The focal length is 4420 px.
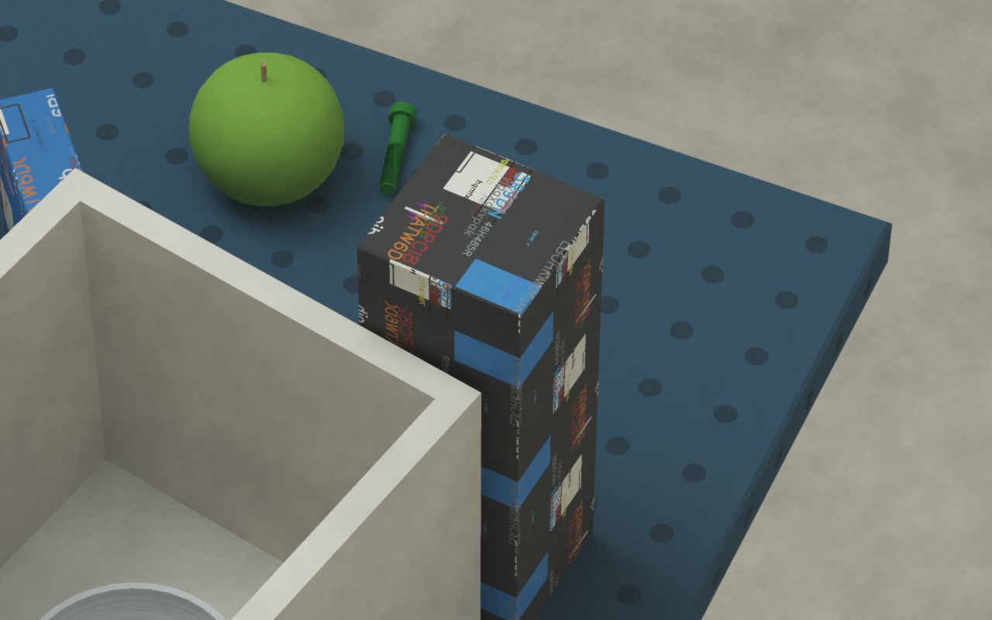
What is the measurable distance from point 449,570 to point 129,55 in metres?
0.394

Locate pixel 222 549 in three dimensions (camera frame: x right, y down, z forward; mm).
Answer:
(-115, 101, 1859)

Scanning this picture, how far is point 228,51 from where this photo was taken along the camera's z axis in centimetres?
204.8

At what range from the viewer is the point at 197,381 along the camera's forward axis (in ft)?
5.902

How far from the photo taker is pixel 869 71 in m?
3.150

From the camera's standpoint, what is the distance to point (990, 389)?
2.962m

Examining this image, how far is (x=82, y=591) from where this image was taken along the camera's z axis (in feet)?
6.050

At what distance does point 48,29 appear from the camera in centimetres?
205.7

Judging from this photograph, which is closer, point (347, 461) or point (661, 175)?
point (347, 461)

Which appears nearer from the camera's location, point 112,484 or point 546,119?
point 112,484

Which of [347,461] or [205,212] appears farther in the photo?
[205,212]

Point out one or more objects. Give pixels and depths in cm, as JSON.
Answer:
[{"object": "bolt", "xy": [396, 144], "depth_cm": 199.8}]

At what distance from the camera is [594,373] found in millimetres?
1782

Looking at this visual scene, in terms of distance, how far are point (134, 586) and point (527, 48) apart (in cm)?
140.4

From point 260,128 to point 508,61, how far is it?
4.015ft

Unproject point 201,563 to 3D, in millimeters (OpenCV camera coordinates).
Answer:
(-124, 106, 1854)

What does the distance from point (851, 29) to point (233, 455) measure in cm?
142.8

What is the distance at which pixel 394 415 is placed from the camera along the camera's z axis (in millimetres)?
1723
